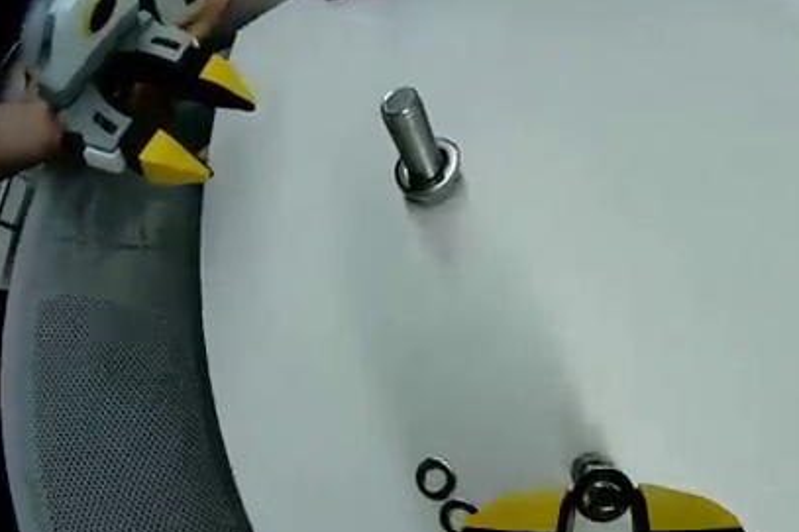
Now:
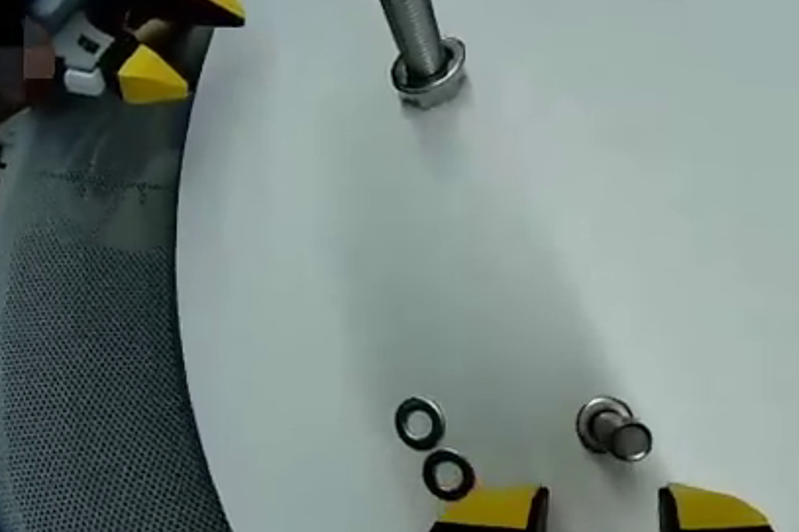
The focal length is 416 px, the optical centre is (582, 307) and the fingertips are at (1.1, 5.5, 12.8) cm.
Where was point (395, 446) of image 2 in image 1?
[415, 496]
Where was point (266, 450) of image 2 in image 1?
[300, 497]
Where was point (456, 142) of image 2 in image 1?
[457, 237]
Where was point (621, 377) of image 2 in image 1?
[603, 429]
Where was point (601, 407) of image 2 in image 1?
[587, 459]
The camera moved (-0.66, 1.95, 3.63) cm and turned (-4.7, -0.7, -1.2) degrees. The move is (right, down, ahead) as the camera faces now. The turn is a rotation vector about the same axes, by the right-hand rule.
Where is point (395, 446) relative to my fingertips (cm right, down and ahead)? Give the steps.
In image 1: (415, 496)
Lens distortion: too large to triangulate
Estimated depth: about 13.8 cm
Right of the camera: about -7.0 cm
Down from the camera: about 5.2 cm
From the fingertips = (right, down, depth) - fingertips = (-7.0, 5.2, 13.8) - (1.1, 5.5, 12.8) = (-8.1, -0.3, 1.0) cm
If I closed now, would that point be between the fingertips? no
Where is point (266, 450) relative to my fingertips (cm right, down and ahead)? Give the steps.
In image 1: (300, 497)
Lens distortion: too large to triangulate
Estimated depth: about 13.3 cm
Right of the camera: about -13.8 cm
Down from the camera: about 6.2 cm
From the fingertips = (right, down, depth) - fingertips = (-13.8, 6.2, 13.3) - (1.1, 5.5, 12.8) = (-14.9, 0.7, 0.5) cm
If I closed now, would that point be between the fingertips? no
